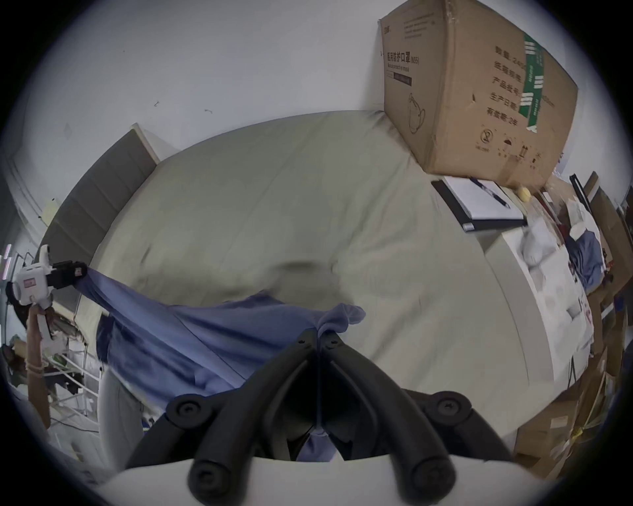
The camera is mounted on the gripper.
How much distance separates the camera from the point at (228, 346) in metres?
Its depth is about 0.211 m.

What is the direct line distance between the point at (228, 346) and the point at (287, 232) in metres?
Close to 0.218 m.

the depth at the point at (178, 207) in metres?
Looks like 0.475 m.

